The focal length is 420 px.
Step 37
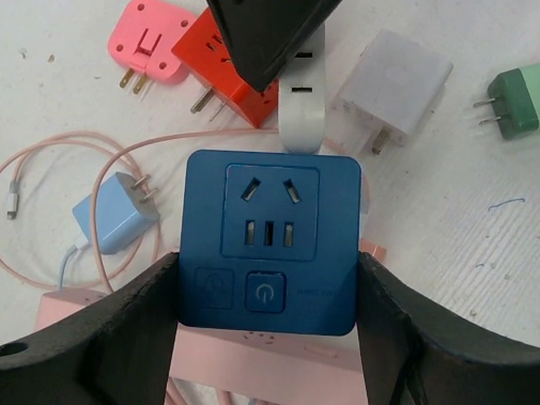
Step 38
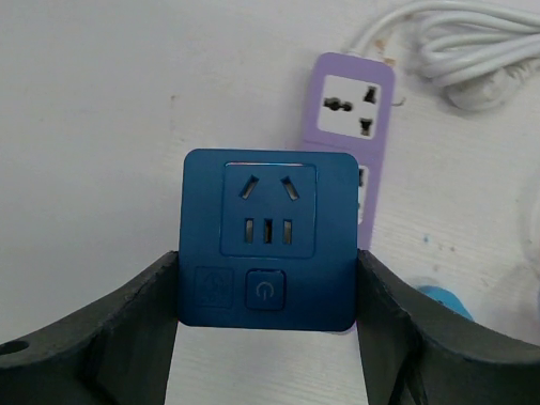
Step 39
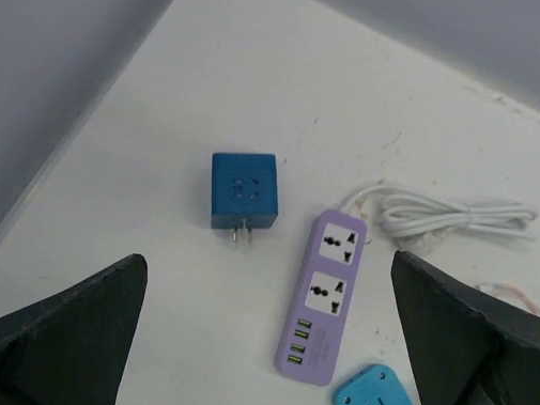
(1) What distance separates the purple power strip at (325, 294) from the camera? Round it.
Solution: 39 centimetres.
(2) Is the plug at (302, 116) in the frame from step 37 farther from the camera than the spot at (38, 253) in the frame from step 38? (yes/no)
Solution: No.
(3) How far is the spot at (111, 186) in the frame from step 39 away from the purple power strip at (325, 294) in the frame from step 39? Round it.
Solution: 23 centimetres.
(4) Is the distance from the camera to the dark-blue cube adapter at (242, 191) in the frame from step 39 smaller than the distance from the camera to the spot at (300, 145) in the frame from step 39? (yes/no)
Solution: Yes.
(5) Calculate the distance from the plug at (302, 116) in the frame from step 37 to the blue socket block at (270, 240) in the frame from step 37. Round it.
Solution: 4 centimetres.
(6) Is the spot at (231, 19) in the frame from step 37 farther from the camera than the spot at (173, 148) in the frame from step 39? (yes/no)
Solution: No.
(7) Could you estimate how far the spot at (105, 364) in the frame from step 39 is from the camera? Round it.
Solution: 12 centimetres.
